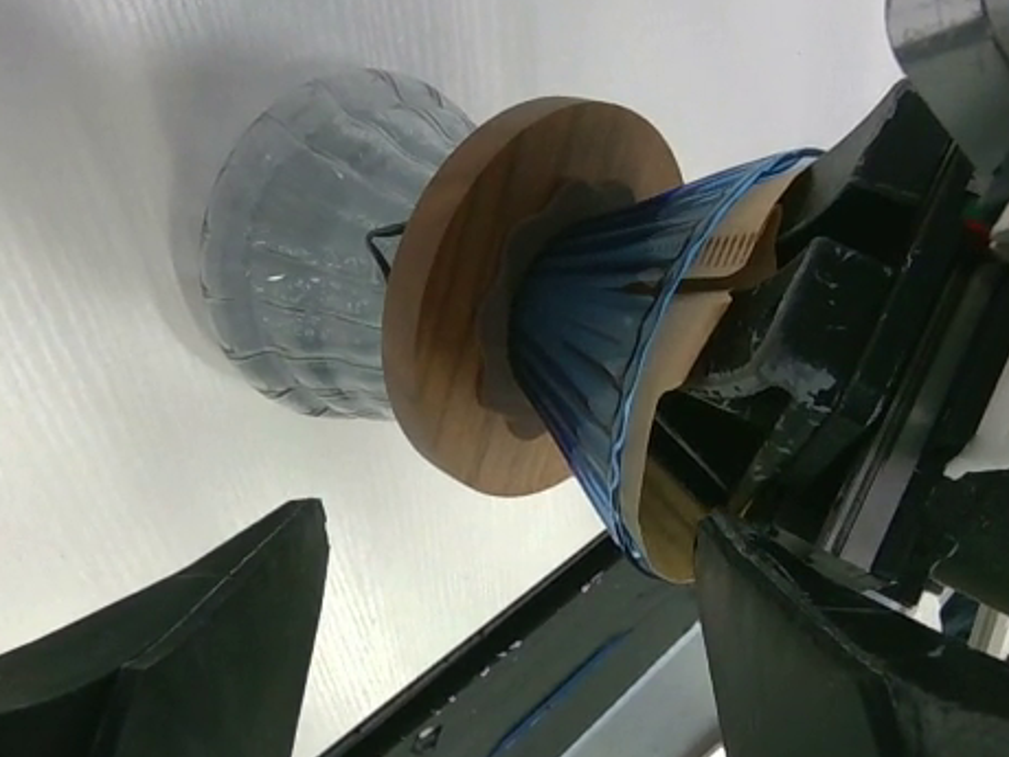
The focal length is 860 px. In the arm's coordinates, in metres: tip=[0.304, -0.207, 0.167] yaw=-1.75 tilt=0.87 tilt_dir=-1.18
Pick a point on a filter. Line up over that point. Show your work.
Filter: pixel (670, 529)
Spot straight below the gripper: (142, 328)
Gap right in the picture ≈ 0.041 m
Gap up in the picture ≈ -0.016 m
Picture right, in the arm's axes = (cos(yaw), sin(yaw)) = (cos(-1.75), sin(-1.75)) = (-0.178, -0.984)
Picture up, in the arm's axes = (-sin(yaw), cos(yaw)) = (0.984, -0.178)
Move = gap right · picture right + gap up · picture up = 0.041 · (-0.178, -0.984) + (-0.016) · (0.984, -0.178) = (-0.023, -0.037) m
Target = tip + move = (0.304, -0.207) + (-0.023, -0.037) = (0.281, -0.244) m
Distance to move = √((-0.023)² + (-0.037)²) = 0.044 m
Lined up before moving (within 0.02 m)? 0.044 ≥ 0.02, so no
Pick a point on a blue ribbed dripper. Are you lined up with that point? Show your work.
Blue ribbed dripper: pixel (604, 330)
Spot straight below the gripper: (142, 328)
Gap right in the picture ≈ 0.031 m
Gap up in the picture ≈ 0.027 m
Picture right, in the arm's axes = (cos(yaw), sin(yaw)) = (cos(-1.75), sin(-1.75)) = (-0.178, -0.984)
Picture up, in the arm's axes = (-sin(yaw), cos(yaw)) = (0.984, -0.178)
Move = gap right · picture right + gap up · picture up = 0.031 · (-0.178, -0.984) + 0.027 · (0.984, -0.178) = (0.021, -0.035) m
Target = tip + move = (0.304, -0.207) + (0.021, -0.035) = (0.325, -0.242) m
Distance to move = √(0.021² + (-0.035)²) = 0.041 m
Lined up (within 0.02 m)? 0.041 ≥ 0.02, so no
